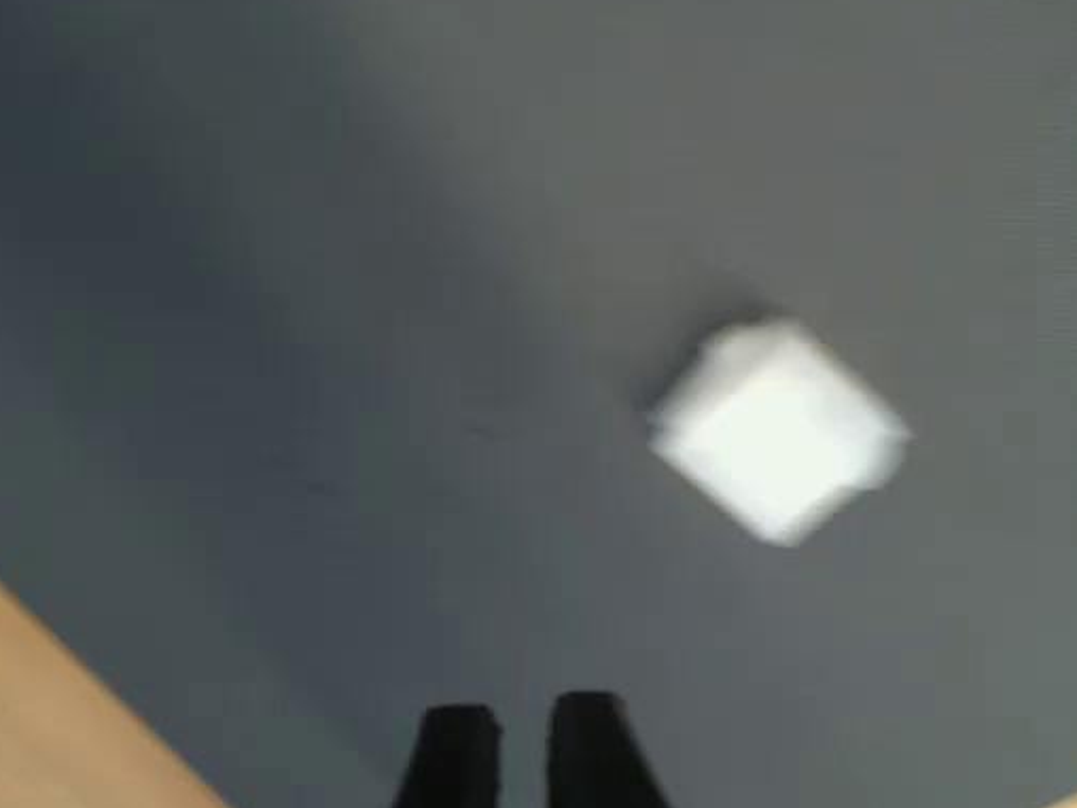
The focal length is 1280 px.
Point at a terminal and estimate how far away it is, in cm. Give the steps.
Position in the image: (779, 431)
Endpoints: (709, 499), (839, 359)
Apparent size = √((839 − 709)² + (499 − 359)²) = 191 px
Physical size ≈ 2.7 cm
Depth = focal length × physical size / apparent size = 1280 × 2.7 / 191 = 18.1 cm
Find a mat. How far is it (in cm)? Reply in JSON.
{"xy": [312, 257], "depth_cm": 17.3}
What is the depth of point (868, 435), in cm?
18.0
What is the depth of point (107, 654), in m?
0.201
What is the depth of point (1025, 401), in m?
0.186
